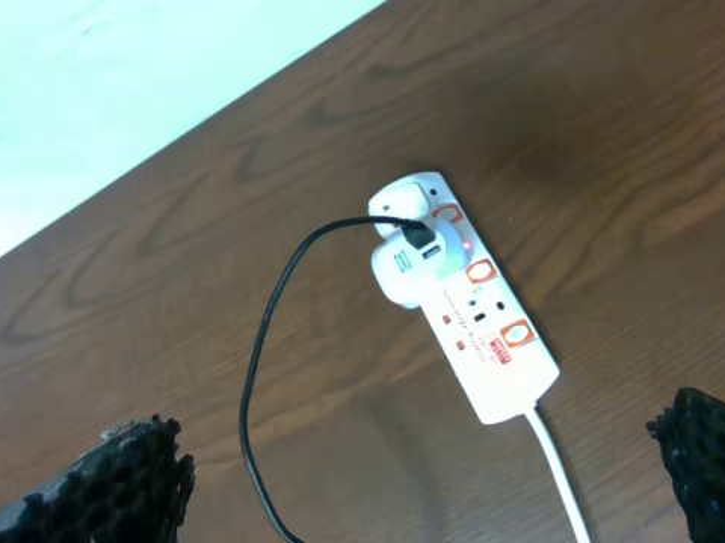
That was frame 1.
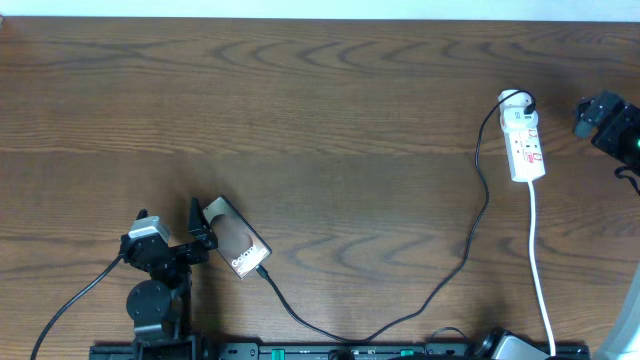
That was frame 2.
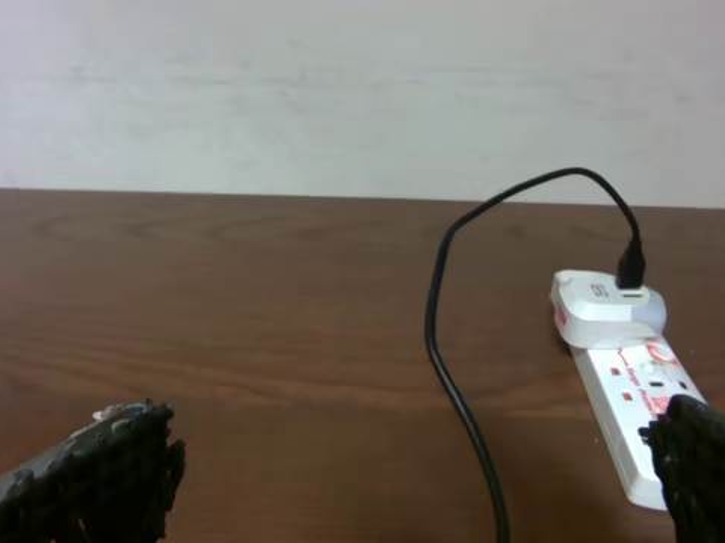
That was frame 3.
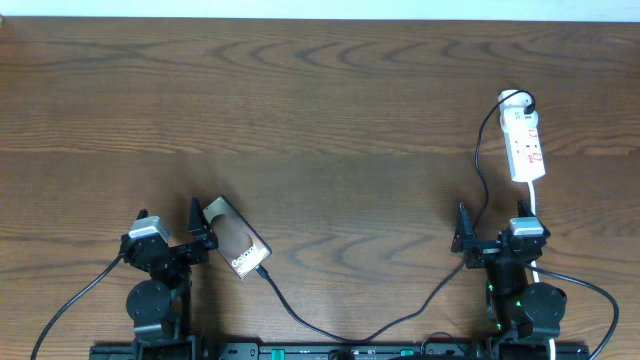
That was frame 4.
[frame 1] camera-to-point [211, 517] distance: 421 mm
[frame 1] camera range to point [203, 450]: 441 mm
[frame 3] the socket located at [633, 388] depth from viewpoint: 291 mm
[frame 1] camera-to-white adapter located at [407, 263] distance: 351 mm
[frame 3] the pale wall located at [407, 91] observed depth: 551 mm
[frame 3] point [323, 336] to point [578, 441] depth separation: 102 mm
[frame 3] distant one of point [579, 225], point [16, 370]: point [579, 225]
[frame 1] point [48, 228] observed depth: 596 mm
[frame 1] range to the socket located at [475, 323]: 354 mm
